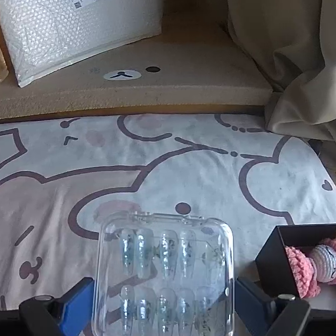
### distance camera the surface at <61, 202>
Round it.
About 40 cm

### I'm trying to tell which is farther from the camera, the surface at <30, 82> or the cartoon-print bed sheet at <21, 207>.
The surface at <30, 82>

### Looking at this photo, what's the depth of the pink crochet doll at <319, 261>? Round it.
About 31 cm

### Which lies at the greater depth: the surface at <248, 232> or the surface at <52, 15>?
The surface at <52, 15>

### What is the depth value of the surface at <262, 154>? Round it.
About 51 cm

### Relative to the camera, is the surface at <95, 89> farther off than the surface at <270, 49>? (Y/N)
N

